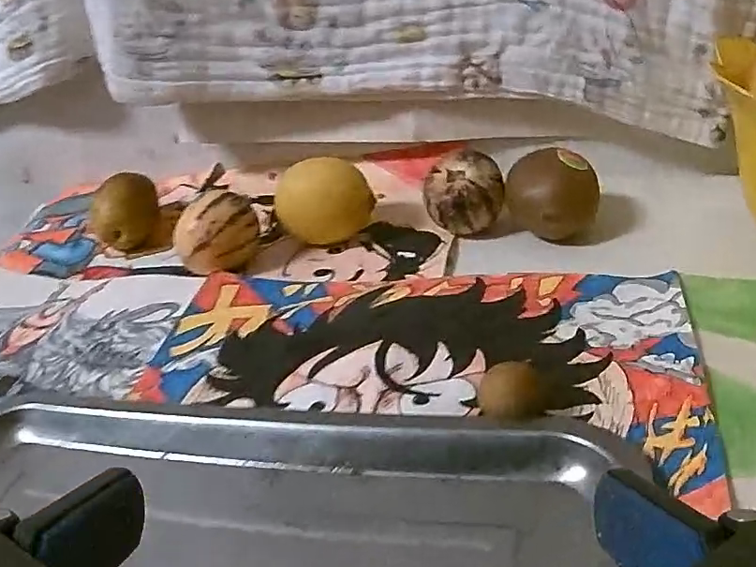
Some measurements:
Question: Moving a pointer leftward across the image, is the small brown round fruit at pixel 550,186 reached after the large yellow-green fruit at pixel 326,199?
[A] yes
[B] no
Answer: [B] no

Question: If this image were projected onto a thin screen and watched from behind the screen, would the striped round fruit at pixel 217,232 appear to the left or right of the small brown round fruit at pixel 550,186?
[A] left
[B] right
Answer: [B] right

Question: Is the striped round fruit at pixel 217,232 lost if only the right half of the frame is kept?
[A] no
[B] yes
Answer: [B] yes

